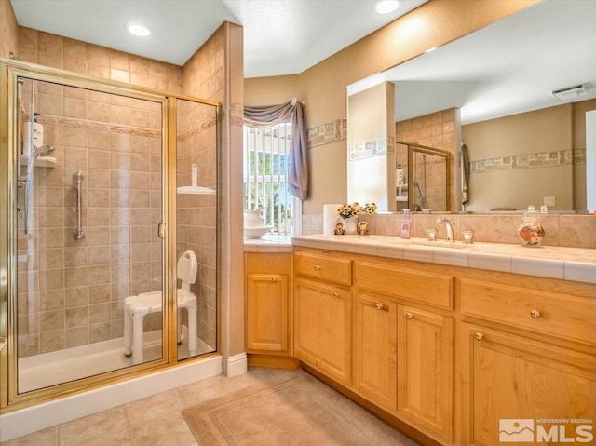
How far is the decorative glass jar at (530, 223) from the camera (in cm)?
151.0
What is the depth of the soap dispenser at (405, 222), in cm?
207.2
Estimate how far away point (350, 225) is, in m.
2.385
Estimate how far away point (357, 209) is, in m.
2.350
